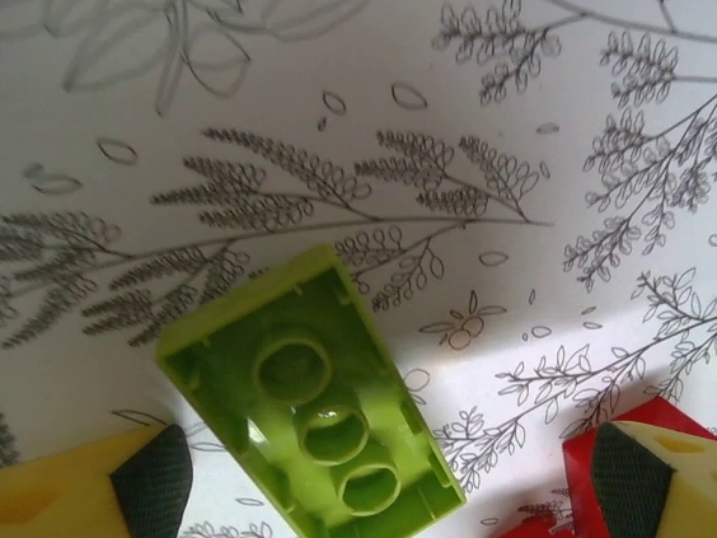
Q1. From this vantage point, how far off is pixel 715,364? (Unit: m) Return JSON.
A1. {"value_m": 0.131}

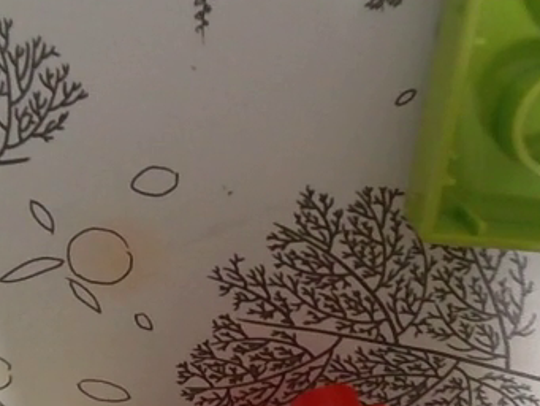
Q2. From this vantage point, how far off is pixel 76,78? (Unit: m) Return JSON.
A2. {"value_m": 0.081}

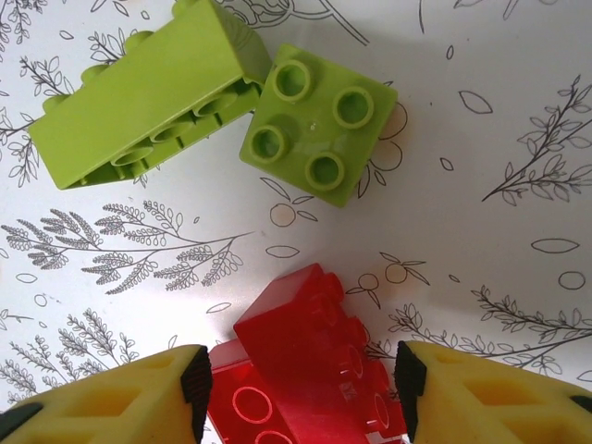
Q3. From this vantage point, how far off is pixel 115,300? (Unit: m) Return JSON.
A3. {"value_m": 0.144}

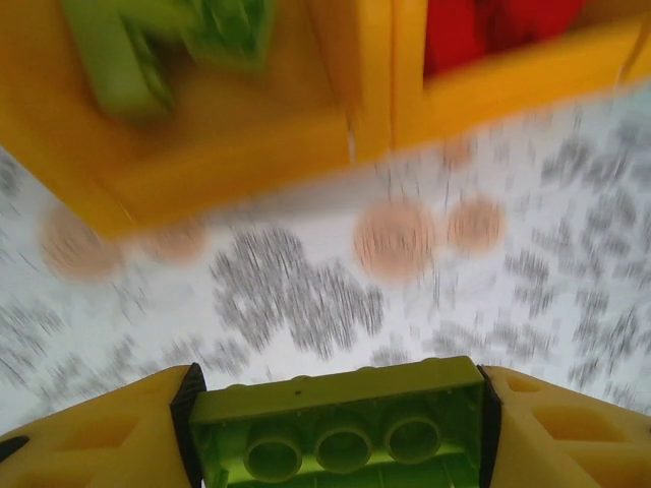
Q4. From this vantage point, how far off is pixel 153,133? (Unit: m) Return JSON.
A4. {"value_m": 0.181}

